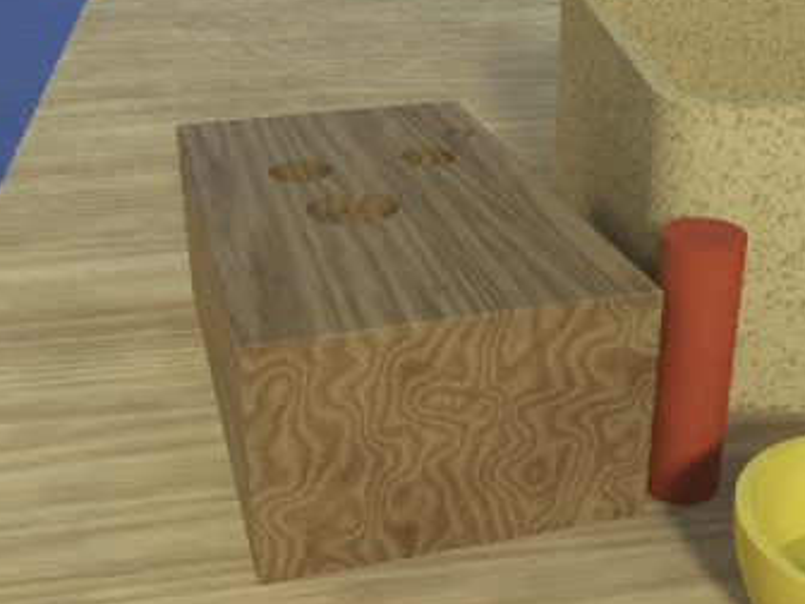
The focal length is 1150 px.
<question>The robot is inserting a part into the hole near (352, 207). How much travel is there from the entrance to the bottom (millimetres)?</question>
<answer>5</answer>
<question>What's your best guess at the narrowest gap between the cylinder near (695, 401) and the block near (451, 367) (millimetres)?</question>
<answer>5</answer>
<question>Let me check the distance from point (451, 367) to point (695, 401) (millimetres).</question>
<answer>71</answer>
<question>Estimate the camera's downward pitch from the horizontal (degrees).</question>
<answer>26</answer>
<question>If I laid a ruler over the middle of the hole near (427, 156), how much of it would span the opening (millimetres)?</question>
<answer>18</answer>
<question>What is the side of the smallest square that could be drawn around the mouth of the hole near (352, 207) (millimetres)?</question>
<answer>27</answer>
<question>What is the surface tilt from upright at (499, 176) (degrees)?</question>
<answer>90</answer>
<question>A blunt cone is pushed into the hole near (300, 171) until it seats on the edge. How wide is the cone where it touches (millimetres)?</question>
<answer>20</answer>
